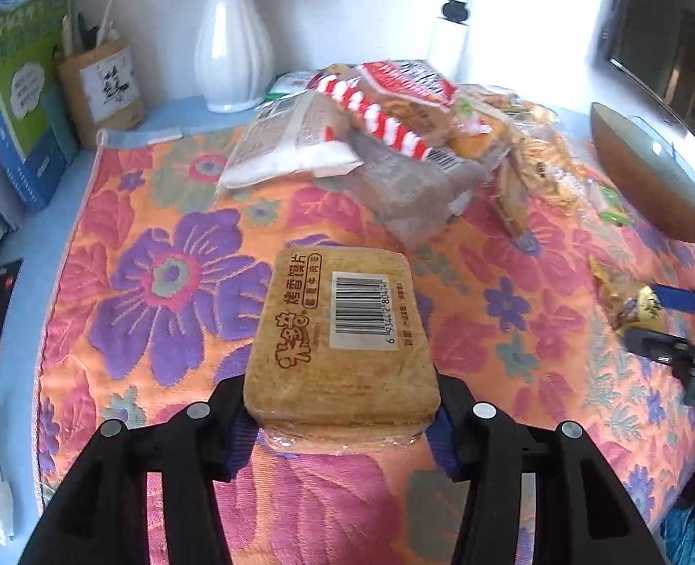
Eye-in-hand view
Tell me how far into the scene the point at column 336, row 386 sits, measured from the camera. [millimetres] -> 84
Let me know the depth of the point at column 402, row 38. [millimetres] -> 329
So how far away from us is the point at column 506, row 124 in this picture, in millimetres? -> 238
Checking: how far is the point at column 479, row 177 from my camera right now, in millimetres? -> 213
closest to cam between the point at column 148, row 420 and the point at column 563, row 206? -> point at column 148, row 420
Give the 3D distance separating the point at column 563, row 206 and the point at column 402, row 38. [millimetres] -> 309
